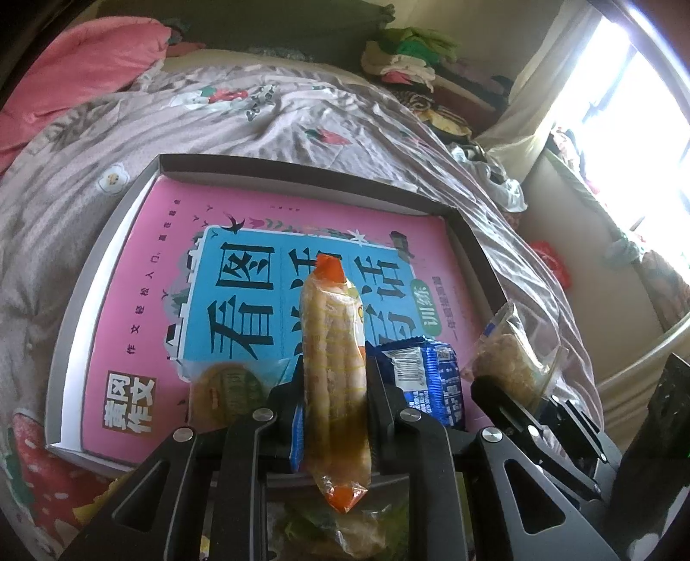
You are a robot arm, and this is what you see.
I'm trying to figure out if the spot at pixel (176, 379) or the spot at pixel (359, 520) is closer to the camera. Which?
spot at pixel (359, 520)
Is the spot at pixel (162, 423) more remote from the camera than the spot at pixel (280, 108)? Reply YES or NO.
NO.
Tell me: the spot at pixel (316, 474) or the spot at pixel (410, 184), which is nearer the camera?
spot at pixel (316, 474)
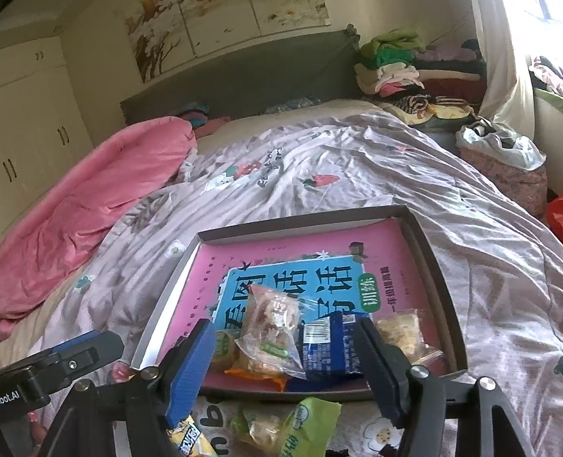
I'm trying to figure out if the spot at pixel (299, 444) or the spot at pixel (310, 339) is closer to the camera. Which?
spot at pixel (299, 444)
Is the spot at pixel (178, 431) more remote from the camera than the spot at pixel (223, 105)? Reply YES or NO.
NO.
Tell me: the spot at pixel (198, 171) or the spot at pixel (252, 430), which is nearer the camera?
spot at pixel (252, 430)
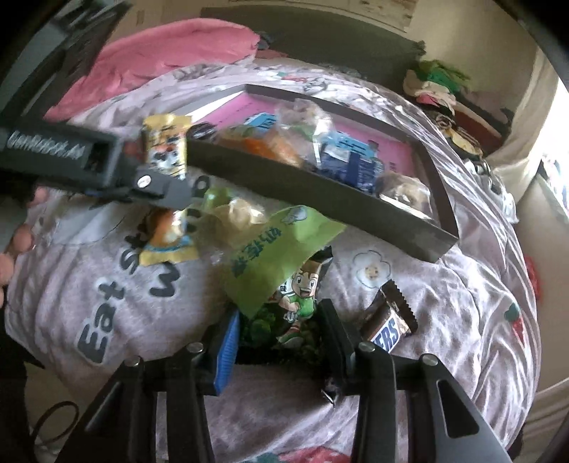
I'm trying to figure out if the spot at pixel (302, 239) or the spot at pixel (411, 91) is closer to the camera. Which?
spot at pixel (302, 239)
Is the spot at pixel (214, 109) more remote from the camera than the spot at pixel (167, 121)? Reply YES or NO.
YES.
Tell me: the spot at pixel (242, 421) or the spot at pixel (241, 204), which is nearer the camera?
spot at pixel (242, 421)
